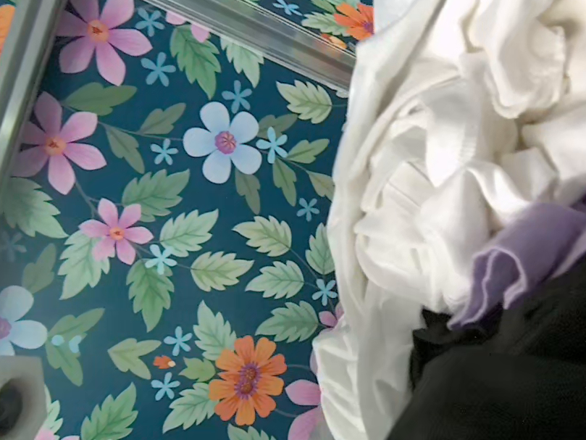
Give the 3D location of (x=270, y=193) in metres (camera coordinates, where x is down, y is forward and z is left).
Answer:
(-0.030, 0.625, 0.020)

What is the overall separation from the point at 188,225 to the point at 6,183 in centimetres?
17.9

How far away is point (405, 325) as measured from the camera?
0.25 m

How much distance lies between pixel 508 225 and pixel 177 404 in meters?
0.54

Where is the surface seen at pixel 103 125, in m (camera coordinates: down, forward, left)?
(-0.097, 0.589, 0.200)

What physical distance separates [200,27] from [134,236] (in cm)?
23.8

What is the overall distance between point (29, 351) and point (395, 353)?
47.9cm

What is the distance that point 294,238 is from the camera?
0.63m

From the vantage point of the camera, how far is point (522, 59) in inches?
7.17

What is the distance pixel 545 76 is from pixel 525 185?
46 millimetres

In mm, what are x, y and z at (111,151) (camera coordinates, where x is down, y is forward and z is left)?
(-70, 591, 193)

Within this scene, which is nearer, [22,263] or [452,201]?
[452,201]

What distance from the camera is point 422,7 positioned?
9.86 inches

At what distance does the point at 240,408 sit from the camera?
0.62 meters

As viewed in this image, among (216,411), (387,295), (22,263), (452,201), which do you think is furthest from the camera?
(216,411)

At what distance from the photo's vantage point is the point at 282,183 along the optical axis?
0.63 m

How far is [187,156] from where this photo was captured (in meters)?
0.61

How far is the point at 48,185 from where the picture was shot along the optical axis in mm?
581

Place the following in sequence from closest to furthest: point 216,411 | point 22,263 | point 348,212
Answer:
point 348,212, point 22,263, point 216,411

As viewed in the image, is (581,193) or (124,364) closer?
(581,193)

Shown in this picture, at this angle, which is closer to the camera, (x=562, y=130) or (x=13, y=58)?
(x=562, y=130)

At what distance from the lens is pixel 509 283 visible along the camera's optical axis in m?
0.16

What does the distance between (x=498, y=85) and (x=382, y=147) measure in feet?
0.32
